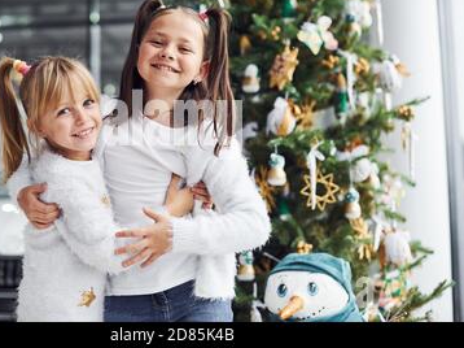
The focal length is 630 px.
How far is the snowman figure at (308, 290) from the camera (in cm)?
142.1
